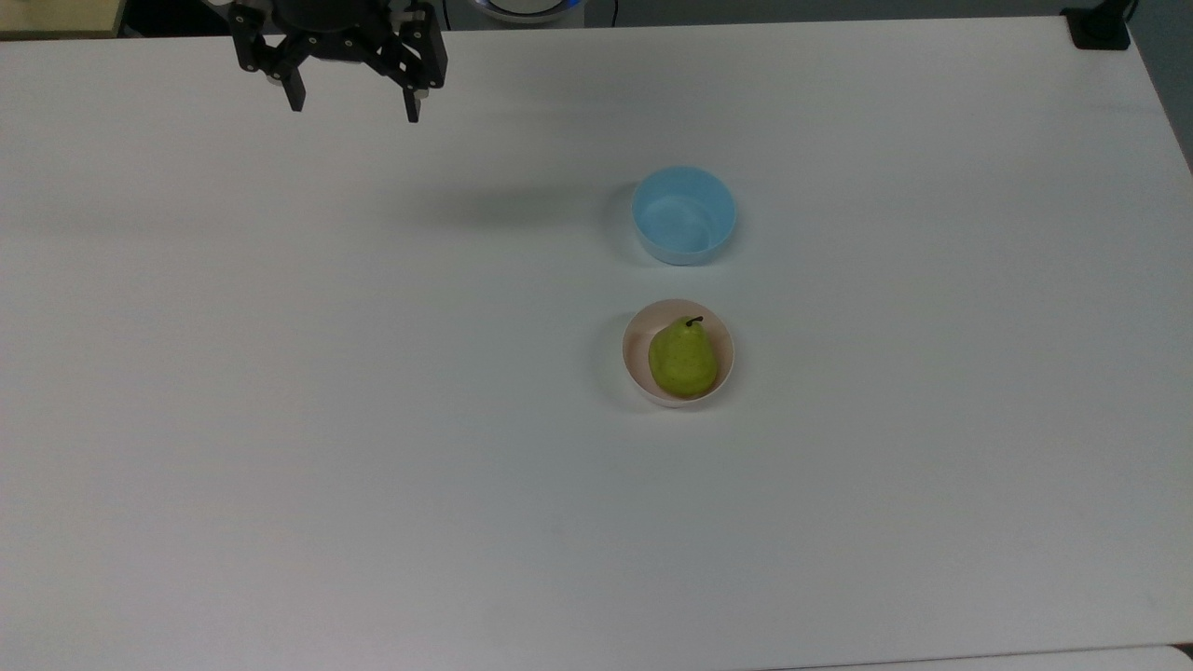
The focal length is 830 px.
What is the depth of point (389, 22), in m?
0.59
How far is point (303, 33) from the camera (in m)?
0.59
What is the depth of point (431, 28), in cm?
60.3
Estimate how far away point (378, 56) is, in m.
0.61
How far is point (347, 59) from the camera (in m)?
0.62
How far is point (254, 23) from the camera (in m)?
0.59
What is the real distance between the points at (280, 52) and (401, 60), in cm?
9.2
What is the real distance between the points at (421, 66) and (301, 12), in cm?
9.6
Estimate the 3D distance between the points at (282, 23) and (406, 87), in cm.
9.6
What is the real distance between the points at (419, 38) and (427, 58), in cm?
1.9
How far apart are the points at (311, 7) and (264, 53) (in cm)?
10.9
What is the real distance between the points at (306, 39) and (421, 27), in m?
0.08
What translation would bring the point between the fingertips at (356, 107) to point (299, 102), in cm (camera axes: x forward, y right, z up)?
-0.8, -4.4, 0.2
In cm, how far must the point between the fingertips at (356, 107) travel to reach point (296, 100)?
4.6
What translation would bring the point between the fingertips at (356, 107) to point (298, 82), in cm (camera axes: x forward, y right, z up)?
-1.5, -4.2, 1.6
